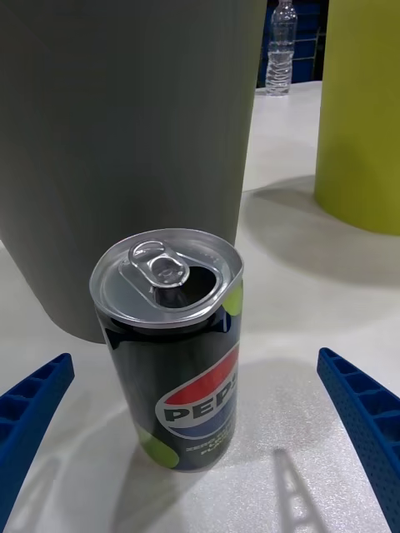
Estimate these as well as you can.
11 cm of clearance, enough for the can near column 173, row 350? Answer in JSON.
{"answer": true}
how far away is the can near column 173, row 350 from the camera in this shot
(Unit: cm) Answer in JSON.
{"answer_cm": 10.1}
